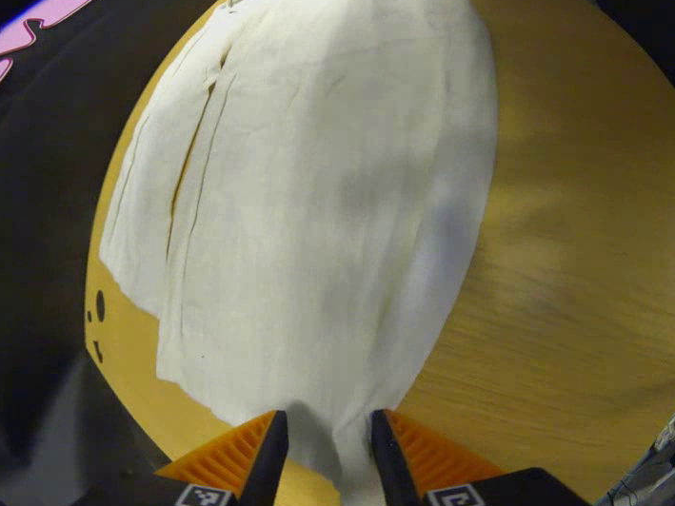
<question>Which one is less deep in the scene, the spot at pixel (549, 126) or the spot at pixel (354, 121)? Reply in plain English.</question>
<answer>The closer one is the spot at pixel (549, 126).</answer>
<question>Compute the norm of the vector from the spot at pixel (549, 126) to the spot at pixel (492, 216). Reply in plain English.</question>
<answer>That's roughly 2.3 inches.</answer>
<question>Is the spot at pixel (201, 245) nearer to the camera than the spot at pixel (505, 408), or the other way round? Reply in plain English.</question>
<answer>The spot at pixel (505, 408) is closest.</answer>
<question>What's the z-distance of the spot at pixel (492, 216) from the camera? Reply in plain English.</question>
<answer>It's 4.5 inches away.</answer>
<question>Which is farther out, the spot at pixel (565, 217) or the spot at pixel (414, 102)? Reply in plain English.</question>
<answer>The spot at pixel (414, 102), by depth.</answer>
